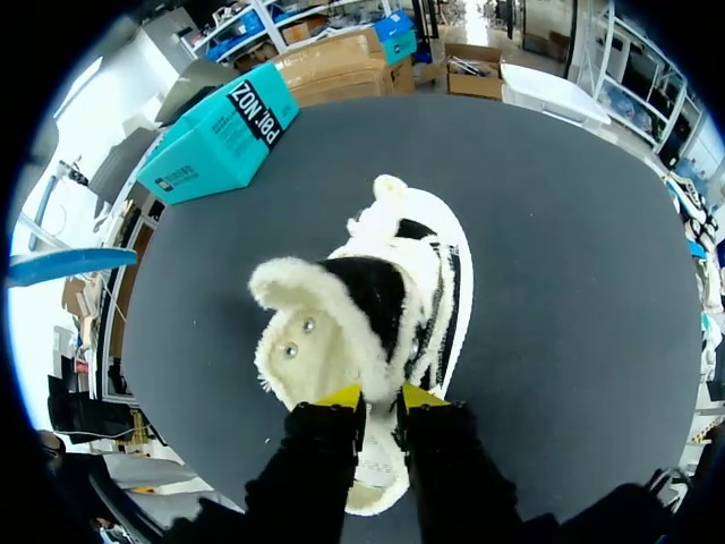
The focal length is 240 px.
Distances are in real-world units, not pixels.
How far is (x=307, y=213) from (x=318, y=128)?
0.20 meters

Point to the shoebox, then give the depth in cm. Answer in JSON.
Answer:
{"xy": [221, 135], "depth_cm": 23.2}

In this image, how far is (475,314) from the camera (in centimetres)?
19.1

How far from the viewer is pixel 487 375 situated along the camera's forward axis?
173 millimetres

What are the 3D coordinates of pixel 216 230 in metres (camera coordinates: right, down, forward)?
(-0.255, -0.093, 0.307)

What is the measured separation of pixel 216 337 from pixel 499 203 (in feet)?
1.19

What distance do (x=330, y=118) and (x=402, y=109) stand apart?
130 mm

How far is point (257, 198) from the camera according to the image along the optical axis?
0.30m

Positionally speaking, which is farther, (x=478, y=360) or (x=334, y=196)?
(x=334, y=196)

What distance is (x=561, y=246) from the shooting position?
7.45 inches

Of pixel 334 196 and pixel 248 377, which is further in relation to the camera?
pixel 334 196

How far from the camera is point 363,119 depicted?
31.7 cm

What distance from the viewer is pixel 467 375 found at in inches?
6.98

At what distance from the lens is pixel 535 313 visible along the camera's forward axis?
178 millimetres

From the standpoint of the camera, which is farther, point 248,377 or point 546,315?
point 248,377

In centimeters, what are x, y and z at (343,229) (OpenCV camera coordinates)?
(-3.6, -6.4, 24.7)

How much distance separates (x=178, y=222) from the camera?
36.3 centimetres

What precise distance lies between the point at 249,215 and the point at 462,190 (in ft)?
0.93
